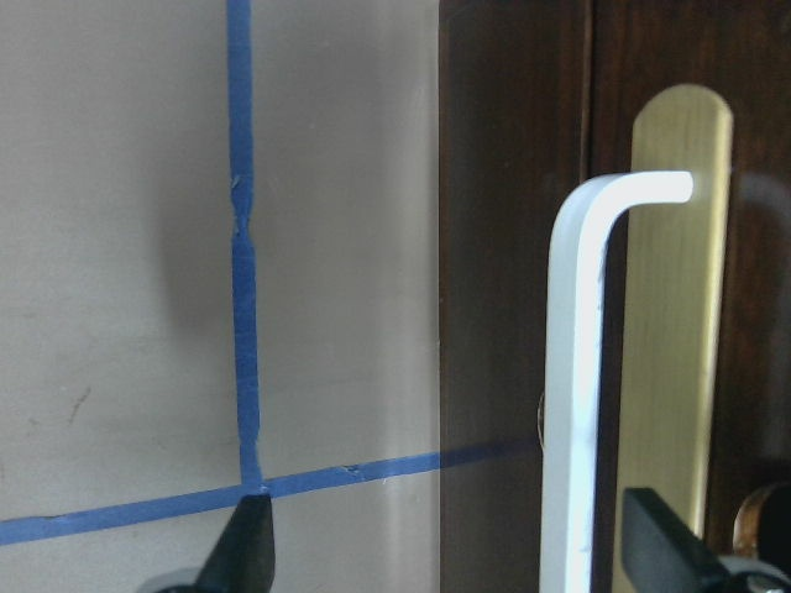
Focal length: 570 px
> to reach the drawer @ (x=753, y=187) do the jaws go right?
Yep.
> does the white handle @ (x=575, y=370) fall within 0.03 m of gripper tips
Nope.
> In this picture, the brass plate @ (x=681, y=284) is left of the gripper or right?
right
